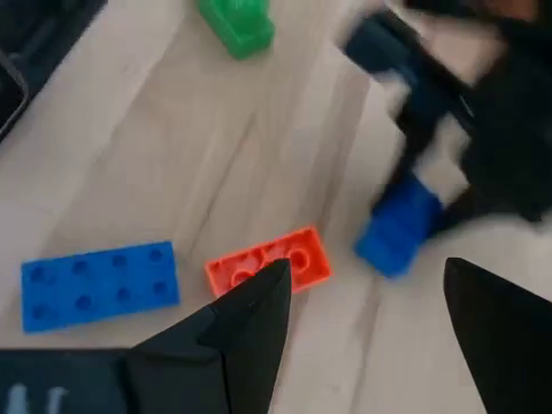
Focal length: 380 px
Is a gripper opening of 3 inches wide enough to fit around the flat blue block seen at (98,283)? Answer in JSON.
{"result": true}

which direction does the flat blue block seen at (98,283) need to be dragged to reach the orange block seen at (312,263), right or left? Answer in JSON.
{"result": "right"}

